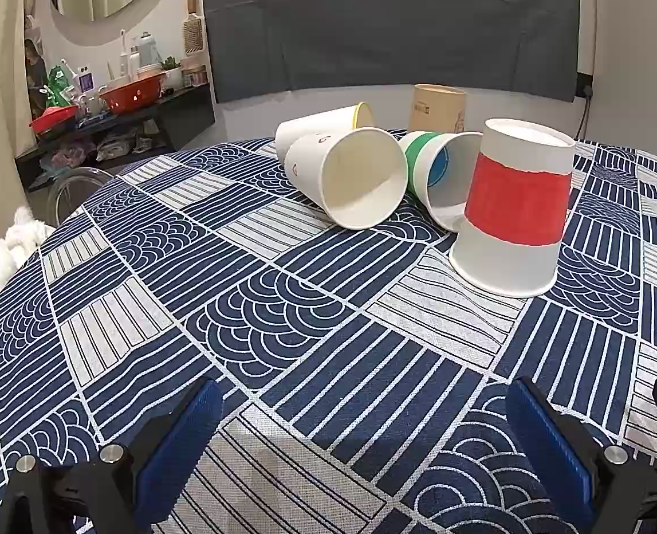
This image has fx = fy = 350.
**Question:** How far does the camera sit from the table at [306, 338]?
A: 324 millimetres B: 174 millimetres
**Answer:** B

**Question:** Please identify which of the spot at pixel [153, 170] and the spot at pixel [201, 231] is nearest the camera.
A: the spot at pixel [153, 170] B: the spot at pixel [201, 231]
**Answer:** B

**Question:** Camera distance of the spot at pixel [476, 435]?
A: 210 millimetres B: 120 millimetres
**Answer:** B

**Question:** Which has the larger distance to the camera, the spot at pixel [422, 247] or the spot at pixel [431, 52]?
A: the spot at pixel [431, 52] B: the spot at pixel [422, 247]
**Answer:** A

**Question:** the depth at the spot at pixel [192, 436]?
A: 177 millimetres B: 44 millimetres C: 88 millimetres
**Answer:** C

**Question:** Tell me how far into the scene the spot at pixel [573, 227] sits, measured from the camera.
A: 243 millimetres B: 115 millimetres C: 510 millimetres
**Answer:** A

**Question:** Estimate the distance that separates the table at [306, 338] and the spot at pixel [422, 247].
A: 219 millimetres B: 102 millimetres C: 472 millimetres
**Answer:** B

